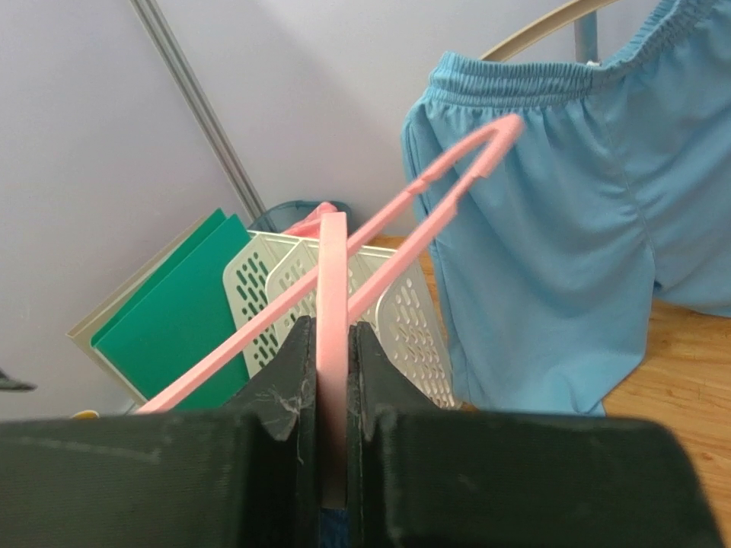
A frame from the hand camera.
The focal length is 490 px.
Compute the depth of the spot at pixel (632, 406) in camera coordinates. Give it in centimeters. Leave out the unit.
61.8
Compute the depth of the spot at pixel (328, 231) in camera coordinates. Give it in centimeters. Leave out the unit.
12.1
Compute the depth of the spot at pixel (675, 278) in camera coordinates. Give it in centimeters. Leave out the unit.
60.8
